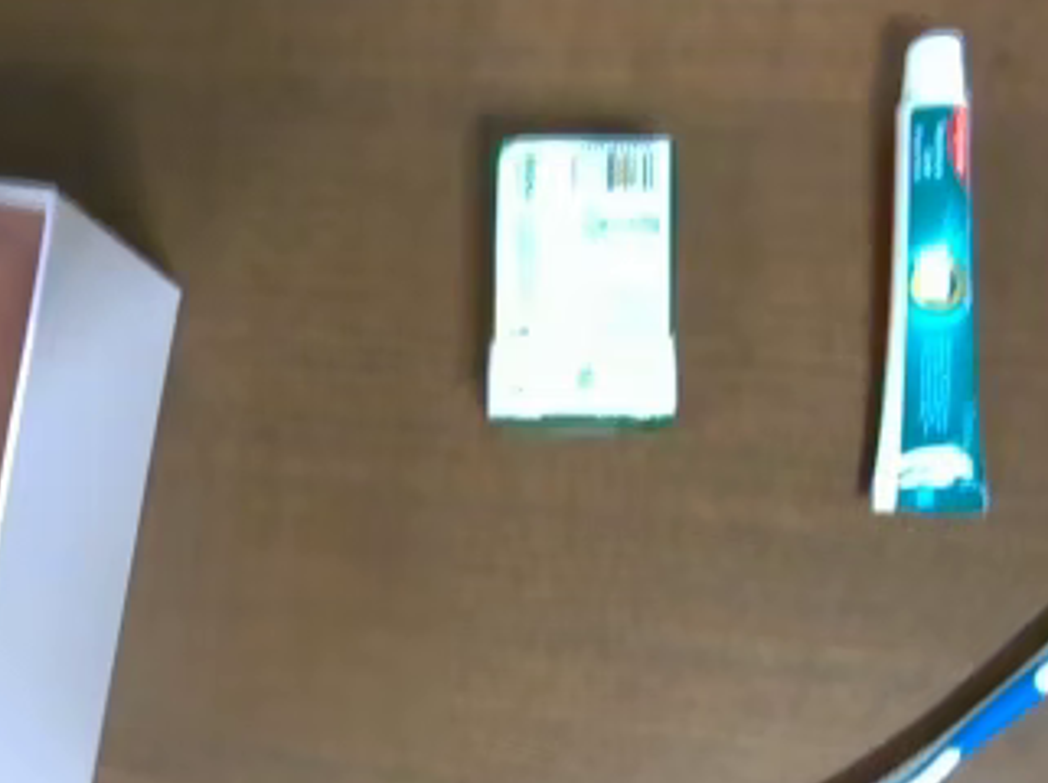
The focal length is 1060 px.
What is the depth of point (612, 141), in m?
0.33
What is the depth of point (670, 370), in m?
0.32
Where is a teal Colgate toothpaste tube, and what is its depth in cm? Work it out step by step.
Location: (925, 477)
Edges: (930, 34), (930, 513)
Size in pixels = 513 - 34 = 479 px
Actual size ≈ 15.1 cm
Depth = focal length * actual size / size in pixels = 1060 * 15.1 / 479 = 33.4 cm
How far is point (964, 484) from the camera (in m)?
0.32
